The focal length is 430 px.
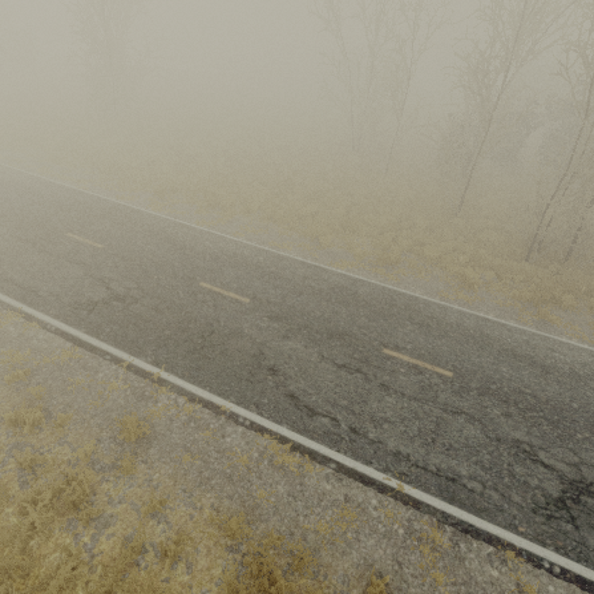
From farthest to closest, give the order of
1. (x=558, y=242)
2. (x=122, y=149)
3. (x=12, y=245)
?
1. (x=122, y=149)
2. (x=558, y=242)
3. (x=12, y=245)

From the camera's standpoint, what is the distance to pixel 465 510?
332 inches

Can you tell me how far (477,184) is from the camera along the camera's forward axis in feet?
88.3

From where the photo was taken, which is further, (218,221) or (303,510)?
(218,221)

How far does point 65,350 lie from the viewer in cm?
1011

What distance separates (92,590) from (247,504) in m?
2.71

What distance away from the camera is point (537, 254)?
18.4 metres

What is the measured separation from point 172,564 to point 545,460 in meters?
7.59

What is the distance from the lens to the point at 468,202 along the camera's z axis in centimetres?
2251

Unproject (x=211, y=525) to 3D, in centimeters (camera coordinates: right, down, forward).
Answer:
(-151, 391, 762)

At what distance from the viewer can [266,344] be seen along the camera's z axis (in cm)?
1129

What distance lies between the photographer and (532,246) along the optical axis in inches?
721

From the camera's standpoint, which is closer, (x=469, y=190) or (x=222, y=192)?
(x=222, y=192)

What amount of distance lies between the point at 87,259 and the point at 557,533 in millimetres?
13787

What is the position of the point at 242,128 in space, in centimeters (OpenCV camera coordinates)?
(-425, -1308, 3149)

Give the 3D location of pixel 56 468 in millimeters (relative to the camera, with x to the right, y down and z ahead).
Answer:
(-4559, 3197, 7974)

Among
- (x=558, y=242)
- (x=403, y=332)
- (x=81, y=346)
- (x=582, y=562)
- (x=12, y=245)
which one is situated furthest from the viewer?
(x=558, y=242)

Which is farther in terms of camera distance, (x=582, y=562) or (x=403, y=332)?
(x=403, y=332)

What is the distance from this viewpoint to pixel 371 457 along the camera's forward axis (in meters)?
9.04

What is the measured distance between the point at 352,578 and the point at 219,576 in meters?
2.13

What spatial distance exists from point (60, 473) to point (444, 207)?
2061 centimetres
